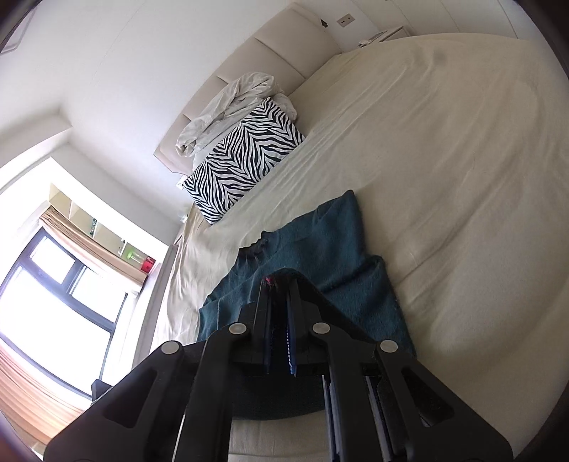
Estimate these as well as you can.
Range to the spot at x=159, y=209?

The camera is 7.1 feet from the spot at x=159, y=209.

How far away does the spot at x=126, y=306 sit from the point where this was shot?

Approximately 7.2 feet.

What's the distance to the spot at x=319, y=56 from the camera position?

4.3 feet from the camera.

Determine whether the spot at x=414, y=324 is positioned farther from the camera than the spot at x=344, y=162.

no

Judging from the image, how far is the spot at x=126, y=306 from the spot at x=319, y=56?

~11.1 feet

How far apart, point to point, are the spot at x=153, y=227 and the spot at x=159, y=209?

About 0.9 feet.

